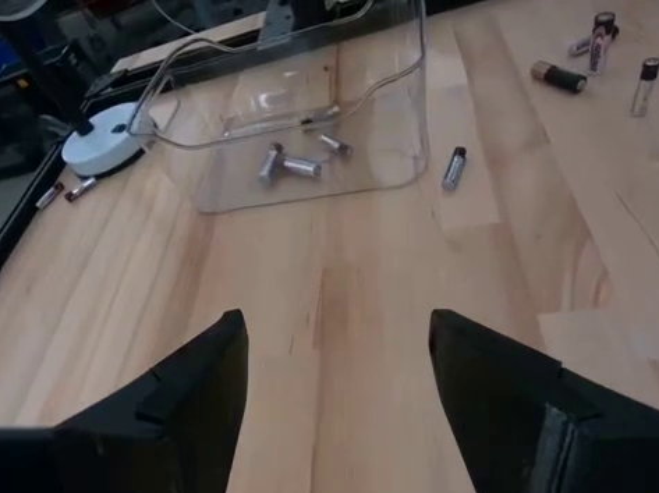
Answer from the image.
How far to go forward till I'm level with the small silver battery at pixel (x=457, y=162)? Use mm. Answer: approx. 278 mm
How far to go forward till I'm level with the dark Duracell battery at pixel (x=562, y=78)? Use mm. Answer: approx. 325 mm
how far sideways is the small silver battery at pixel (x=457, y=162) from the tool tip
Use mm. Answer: right by 125 mm
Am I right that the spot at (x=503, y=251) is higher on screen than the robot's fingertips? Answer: yes
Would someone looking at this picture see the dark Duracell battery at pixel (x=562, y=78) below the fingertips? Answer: no
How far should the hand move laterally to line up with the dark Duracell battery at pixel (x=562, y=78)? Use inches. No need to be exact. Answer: right by 9 in
